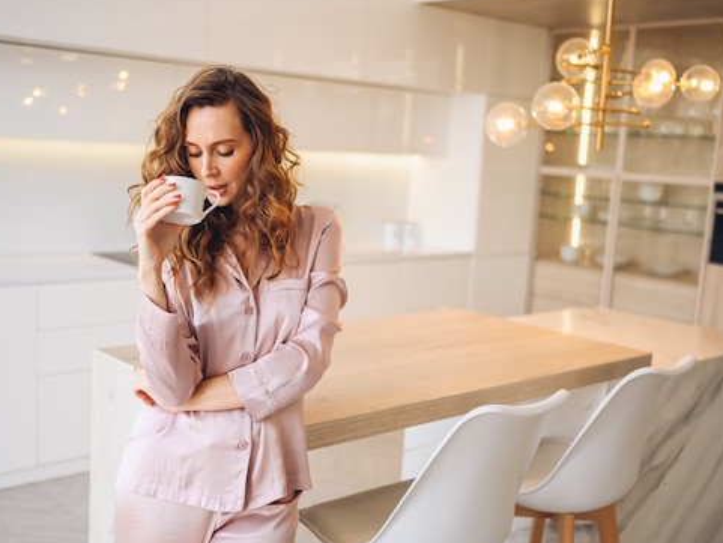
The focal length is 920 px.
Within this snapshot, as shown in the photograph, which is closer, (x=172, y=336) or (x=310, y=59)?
(x=172, y=336)

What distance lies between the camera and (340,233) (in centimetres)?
175

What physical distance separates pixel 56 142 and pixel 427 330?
7.42 ft

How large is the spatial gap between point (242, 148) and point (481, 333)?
1.43 m

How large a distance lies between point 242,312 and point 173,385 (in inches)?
7.1

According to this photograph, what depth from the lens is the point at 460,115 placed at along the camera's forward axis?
543 centimetres

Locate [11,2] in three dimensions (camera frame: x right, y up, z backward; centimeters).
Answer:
(-133, 102, -347)

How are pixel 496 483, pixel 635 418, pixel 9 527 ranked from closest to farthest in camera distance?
pixel 496 483 < pixel 635 418 < pixel 9 527

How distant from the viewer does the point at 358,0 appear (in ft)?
15.1

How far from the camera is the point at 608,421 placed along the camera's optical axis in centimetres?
220

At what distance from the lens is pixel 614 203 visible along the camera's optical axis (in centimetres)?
535

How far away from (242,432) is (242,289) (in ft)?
0.82

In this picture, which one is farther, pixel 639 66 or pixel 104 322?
pixel 639 66

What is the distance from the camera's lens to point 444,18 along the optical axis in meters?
5.00

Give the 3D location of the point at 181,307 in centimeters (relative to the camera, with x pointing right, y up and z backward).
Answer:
(-31, -6, -158)

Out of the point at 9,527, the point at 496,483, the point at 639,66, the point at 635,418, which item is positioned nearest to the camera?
the point at 496,483

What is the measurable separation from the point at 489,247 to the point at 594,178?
764 mm

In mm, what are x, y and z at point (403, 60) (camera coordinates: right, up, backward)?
(221, 1108, -4864)

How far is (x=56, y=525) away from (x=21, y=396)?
574 millimetres

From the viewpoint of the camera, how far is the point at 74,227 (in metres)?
4.35

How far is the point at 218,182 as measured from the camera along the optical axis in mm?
1565

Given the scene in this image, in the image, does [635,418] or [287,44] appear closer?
[635,418]

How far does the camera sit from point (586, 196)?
18.4 feet
